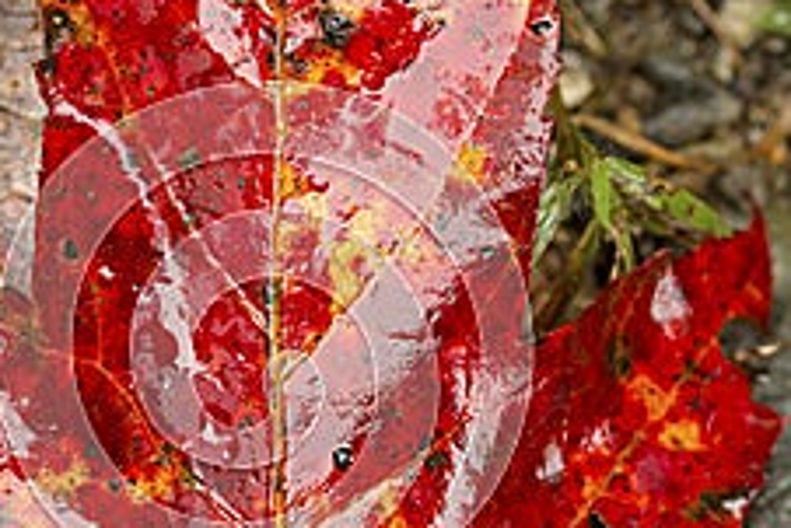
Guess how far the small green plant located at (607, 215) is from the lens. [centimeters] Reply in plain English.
Close to 23.3 cm.

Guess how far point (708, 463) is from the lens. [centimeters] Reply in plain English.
Close to 20.5 cm.

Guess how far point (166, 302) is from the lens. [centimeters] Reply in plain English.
Close to 20.3 cm.

